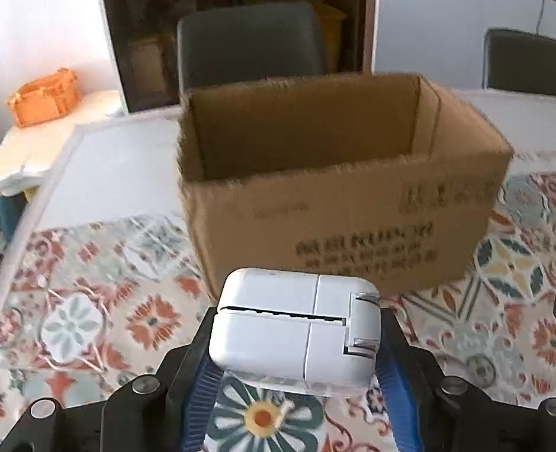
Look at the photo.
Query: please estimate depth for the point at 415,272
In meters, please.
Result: About 0.288 meters.
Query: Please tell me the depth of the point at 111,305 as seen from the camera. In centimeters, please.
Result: The depth is 32.7 centimeters.
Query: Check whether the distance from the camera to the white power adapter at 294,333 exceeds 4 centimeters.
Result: Yes
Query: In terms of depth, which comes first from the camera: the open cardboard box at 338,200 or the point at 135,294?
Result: Closer: the open cardboard box at 338,200
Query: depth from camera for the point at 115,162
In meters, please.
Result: The point at 115,162 sits about 0.512 meters away.
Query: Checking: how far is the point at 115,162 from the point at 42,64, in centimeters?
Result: Somewhere around 127.1 centimeters.
